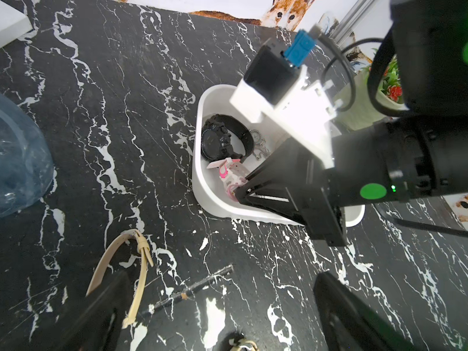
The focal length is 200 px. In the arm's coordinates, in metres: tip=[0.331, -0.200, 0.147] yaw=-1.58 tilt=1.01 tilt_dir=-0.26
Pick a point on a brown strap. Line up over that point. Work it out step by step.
Brown strap: pixel (128, 234)
Going straight down, the gripper lands at: (176, 283)
Offset right in the image ≈ -0.054 m
Offset up in the image ≈ 0.041 m
Image right, in the arm's axes = (cos(yaw), sin(yaw)) = (cos(-1.58), sin(-1.58)) = (-0.009, -1.000)
Image up, in the arm's axes = (-sin(yaw), cos(yaw)) = (1.000, -0.009)
Move = offset right × image right + offset up × image up = -0.054 × (-0.009, -1.000) + 0.041 × (1.000, -0.009) = (0.041, 0.054) m
New position = tip + move = (0.331, -0.200) + (0.041, 0.054) = (0.372, -0.146) m
Distance to move = √(0.041² + 0.054²) = 0.068 m
Lined up before the move (within 0.02 m)? 0.068 ≥ 0.02, so no
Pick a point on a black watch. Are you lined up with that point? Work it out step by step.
Black watch: pixel (218, 150)
Going straight down, the gripper lands at: (176, 283)
Offset right in the image ≈ 0.030 m
Offset up in the image ≈ 0.135 m
Image right, in the arm's axes = (cos(yaw), sin(yaw)) = (cos(-1.58), sin(-1.58)) = (-0.009, -1.000)
Image up, in the arm's axes = (-sin(yaw), cos(yaw)) = (1.000, -0.009)
Move = offset right × image right + offset up × image up = 0.030 × (-0.009, -1.000) + 0.135 × (1.000, -0.009) = (0.135, -0.031) m
New position = tip + move = (0.331, -0.200) + (0.135, -0.031) = (0.466, -0.231) m
Distance to move = √(0.135² + (-0.031)²) = 0.139 m
Lined up (within 0.02 m)? 0.139 ≥ 0.02, so no
